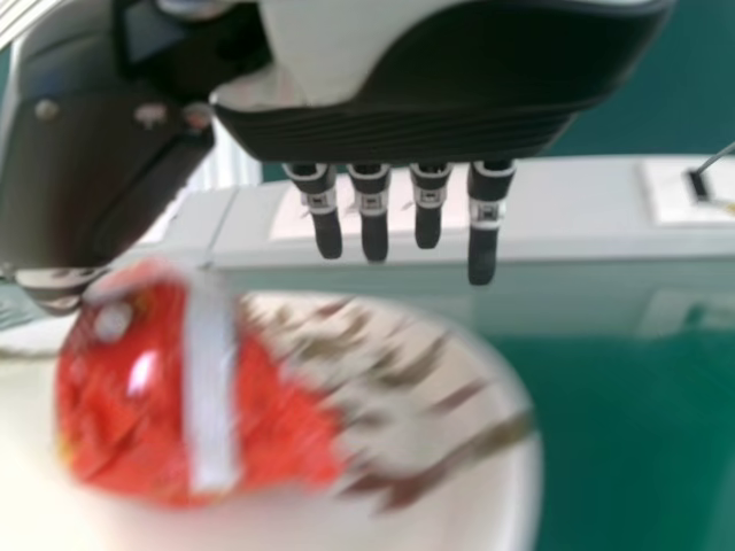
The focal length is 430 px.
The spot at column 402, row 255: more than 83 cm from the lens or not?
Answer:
No.
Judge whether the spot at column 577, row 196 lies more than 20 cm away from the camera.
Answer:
Yes.
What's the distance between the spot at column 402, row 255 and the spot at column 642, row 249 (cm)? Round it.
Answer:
22
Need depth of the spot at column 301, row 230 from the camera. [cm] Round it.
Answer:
46
